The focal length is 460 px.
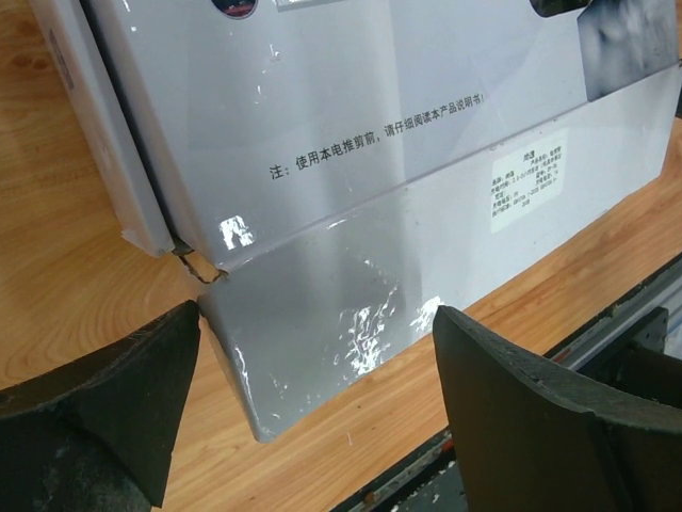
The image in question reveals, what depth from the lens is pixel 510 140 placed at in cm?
16.9

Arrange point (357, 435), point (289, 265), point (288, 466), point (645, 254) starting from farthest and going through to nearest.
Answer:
point (645, 254)
point (357, 435)
point (288, 466)
point (289, 265)

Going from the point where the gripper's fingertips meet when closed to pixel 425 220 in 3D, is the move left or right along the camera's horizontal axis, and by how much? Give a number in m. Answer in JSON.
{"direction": "right", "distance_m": 0.035}

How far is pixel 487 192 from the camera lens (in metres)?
0.17

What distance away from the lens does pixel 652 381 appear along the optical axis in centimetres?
44.7

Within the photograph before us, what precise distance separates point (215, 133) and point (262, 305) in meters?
0.04

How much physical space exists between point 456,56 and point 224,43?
0.08 metres

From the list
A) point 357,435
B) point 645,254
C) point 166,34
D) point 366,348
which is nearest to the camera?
point 166,34

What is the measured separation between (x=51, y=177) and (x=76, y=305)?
0.162ft

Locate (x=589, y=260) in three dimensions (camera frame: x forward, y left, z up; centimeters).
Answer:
(41.3, -21.8, -0.4)

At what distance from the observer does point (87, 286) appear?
176 mm

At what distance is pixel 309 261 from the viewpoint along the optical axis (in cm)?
12.7

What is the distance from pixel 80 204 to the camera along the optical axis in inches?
6.63

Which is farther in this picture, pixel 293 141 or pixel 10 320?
pixel 10 320

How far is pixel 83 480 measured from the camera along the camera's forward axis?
7.2cm

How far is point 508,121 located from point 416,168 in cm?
4.8

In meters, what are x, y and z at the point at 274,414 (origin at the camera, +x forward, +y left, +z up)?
(0.134, 0.020, -0.047)

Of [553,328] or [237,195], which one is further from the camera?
[553,328]

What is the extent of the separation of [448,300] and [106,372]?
115 millimetres

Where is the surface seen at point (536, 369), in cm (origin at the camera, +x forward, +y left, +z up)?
(9.4, -3.9, -2.3)

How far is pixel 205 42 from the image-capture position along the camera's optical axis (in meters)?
0.10

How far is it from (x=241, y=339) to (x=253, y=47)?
74 millimetres

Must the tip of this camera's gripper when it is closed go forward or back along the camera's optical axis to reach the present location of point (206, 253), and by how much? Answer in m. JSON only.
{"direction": "back", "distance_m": 0.035}

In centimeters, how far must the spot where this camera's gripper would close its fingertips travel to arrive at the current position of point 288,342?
2.2

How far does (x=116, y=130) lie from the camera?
0.11 metres

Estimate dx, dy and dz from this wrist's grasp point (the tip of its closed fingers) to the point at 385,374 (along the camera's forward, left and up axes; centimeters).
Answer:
(13.8, -3.5, -5.5)

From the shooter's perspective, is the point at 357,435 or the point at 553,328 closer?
the point at 357,435
